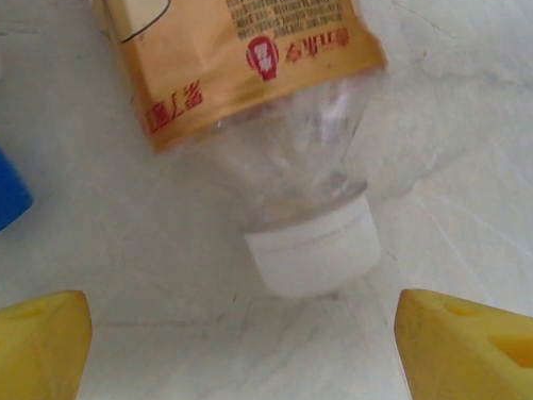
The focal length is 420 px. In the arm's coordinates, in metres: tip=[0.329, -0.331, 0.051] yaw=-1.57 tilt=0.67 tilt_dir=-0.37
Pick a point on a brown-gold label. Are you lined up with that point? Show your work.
Brown-gold label: pixel (255, 37)
Where the gripper would land if it went straight down: (215, 293)
Error right in the image ≈ -0.005 m (as if seen from straight overhead; perspective puts the point's pixel right of the landing spot)
Error up in the image ≈ 0.051 m
Image right, in the arm's axes = (cos(yaw), sin(yaw)) = (cos(-1.57), sin(-1.57)) = (0.001, -1.000)
Image up, in the arm's axes = (-sin(yaw), cos(yaw)) = (1.000, 0.001)
Move = error right · image right + error up · image up = -0.005 · (0.001, -1.000) + 0.051 · (1.000, 0.001) = (0.051, 0.005) m
Target = tip + move = (0.329, -0.331) + (0.051, 0.005) = (0.380, -0.326) m
Distance to move = √(0.051² + 0.005²) = 0.051 m
Lined up (within 0.02 m)? 0.051 ≥ 0.02, so no
